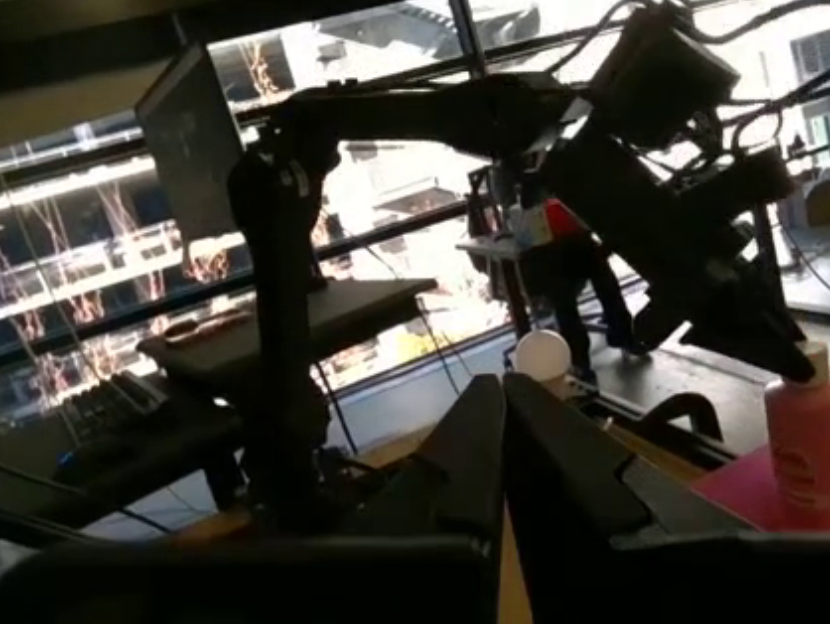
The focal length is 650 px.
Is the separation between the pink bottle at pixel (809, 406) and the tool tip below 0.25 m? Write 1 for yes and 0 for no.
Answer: 0
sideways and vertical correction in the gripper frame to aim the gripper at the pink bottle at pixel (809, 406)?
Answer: right 0.203 m, down 0.145 m
